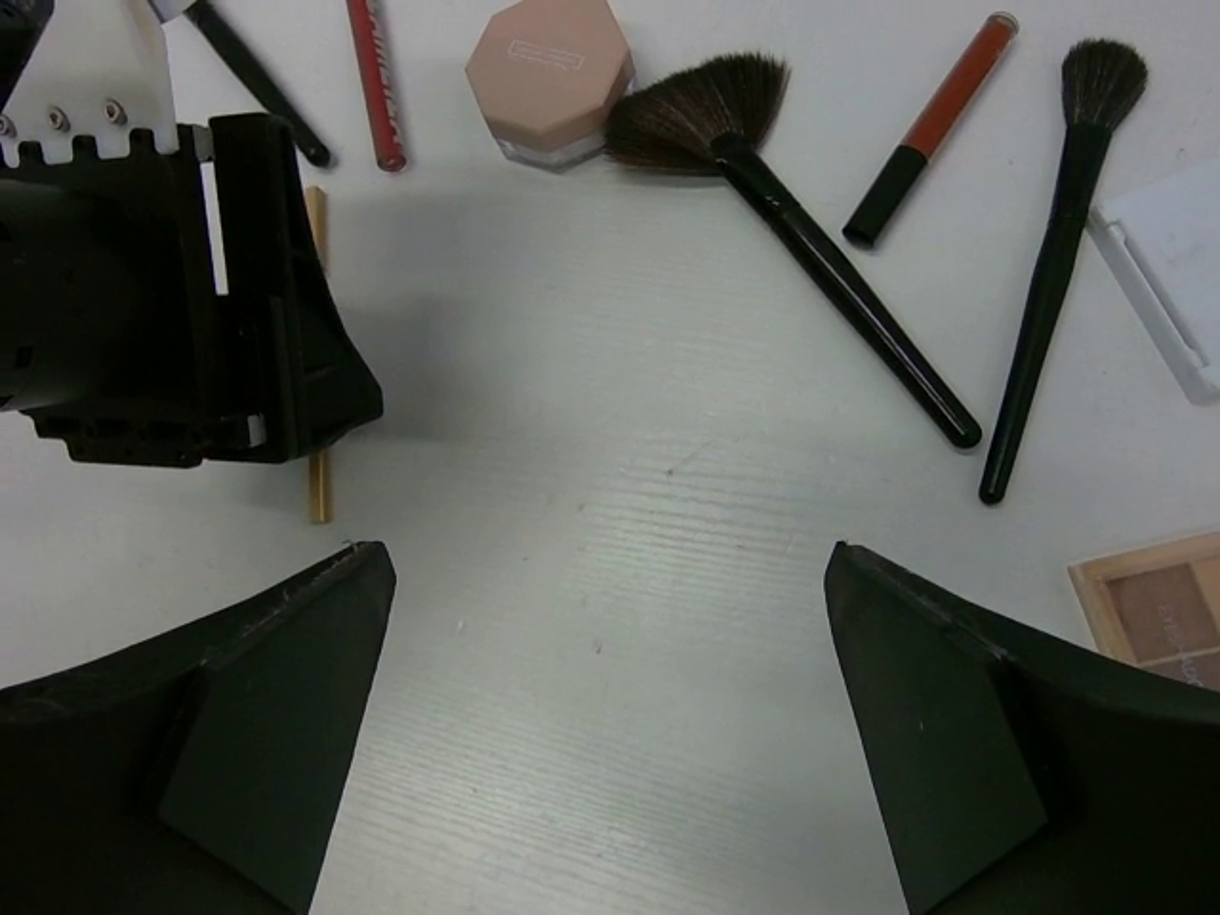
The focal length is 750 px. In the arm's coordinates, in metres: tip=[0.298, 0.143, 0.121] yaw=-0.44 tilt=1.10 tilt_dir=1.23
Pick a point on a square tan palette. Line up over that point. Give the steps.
Square tan palette: pixel (1163, 610)
Going straight down, the gripper lands at: (677, 592)
Offset right in the image ≈ 0.153 m
Offset up in the image ≈ -0.009 m
Image right, in the arm's axes = (cos(yaw), sin(yaw)) = (cos(-0.44), sin(-0.44)) = (0.905, -0.426)
Image up, in the arm's axes = (-sin(yaw), cos(yaw)) = (0.426, 0.905)
Move = offset right × image right + offset up × image up = 0.153 × (0.905, -0.426) + (-0.009) × (0.426, 0.905) = (0.135, -0.073) m
New position = tip + move = (0.298, 0.143) + (0.135, -0.073) = (0.433, 0.070) m
Length of the move = √(0.135² + (-0.073)²) = 0.153 m
Already lined up (within 0.02 m)? 0.153 ≥ 0.02, so no
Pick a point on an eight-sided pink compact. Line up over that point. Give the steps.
Eight-sided pink compact: pixel (549, 79)
Going straight down, the gripper lands at: (677, 592)
Offset right in the image ≈ -0.040 m
Offset up in the image ≈ 0.196 m
Image right, in the arm's axes = (cos(yaw), sin(yaw)) = (cos(-0.44), sin(-0.44)) = (0.905, -0.426)
Image up, in the arm's axes = (-sin(yaw), cos(yaw)) = (0.426, 0.905)
Move = offset right × image right + offset up × image up = -0.040 × (0.905, -0.426) + 0.196 × (0.426, 0.905) = (0.047, 0.194) m
New position = tip + move = (0.298, 0.143) + (0.047, 0.194) = (0.345, 0.337) m
Length of the move = √(0.047² + 0.194²) = 0.200 m
Already lined up (within 0.02 m)? 0.200 ≥ 0.02, so no
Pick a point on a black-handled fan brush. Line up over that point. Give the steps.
Black-handled fan brush: pixel (839, 279)
Going straight down, the gripper lands at: (677, 592)
Offset right in the image ≈ 0.063 m
Offset up in the image ≈ 0.109 m
Image right, in the arm's axes = (cos(yaw), sin(yaw)) = (cos(-0.44), sin(-0.44)) = (0.905, -0.426)
Image up, in the arm's axes = (-sin(yaw), cos(yaw)) = (0.426, 0.905)
Move = offset right × image right + offset up × image up = 0.063 × (0.905, -0.426) + 0.109 × (0.426, 0.905) = (0.103, 0.072) m
New position = tip + move = (0.298, 0.143) + (0.103, 0.072) = (0.401, 0.215) m
Length of the move = √(0.103² + 0.072²) = 0.126 m
Already lined up (within 0.02 m)? 0.126 ≥ 0.02, so no
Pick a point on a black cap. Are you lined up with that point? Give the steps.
Black cap: pixel (885, 197)
Going straight down, the gripper lands at: (677, 592)
Offset right in the image ≈ 0.081 m
Offset up in the image ≈ 0.140 m
Image right, in the arm's axes = (cos(yaw), sin(yaw)) = (cos(-0.44), sin(-0.44)) = (0.905, -0.426)
Image up, in the arm's axes = (-sin(yaw), cos(yaw)) = (0.426, 0.905)
Move = offset right × image right + offset up × image up = 0.081 × (0.905, -0.426) + 0.140 × (0.426, 0.905) = (0.133, 0.092) m
New position = tip + move = (0.298, 0.143) + (0.133, 0.092) = (0.431, 0.235) m
Length of the move = √(0.133² + 0.092²) = 0.162 m
Lined up (within 0.02 m)? 0.162 ≥ 0.02, so no
